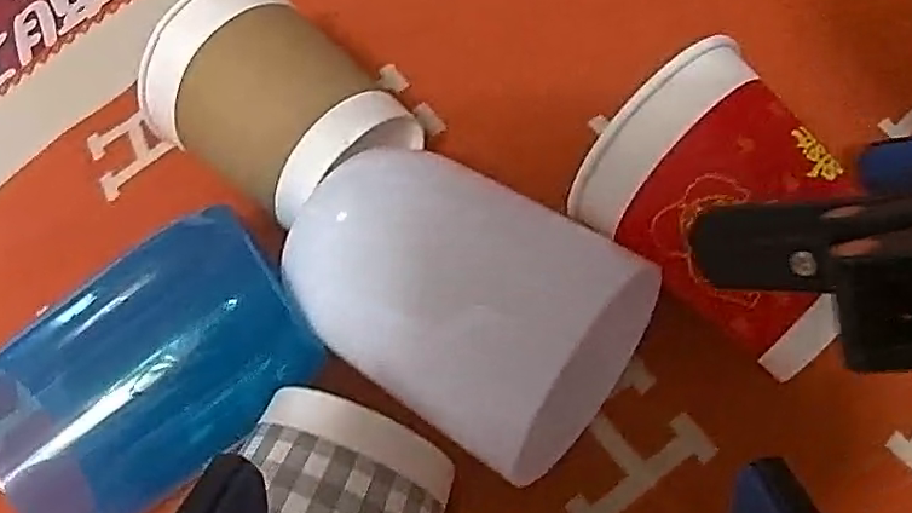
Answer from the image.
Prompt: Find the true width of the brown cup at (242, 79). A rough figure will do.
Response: 6 cm

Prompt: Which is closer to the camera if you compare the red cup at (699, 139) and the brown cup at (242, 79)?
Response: the red cup

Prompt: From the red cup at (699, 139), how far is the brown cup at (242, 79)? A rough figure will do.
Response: 14 cm

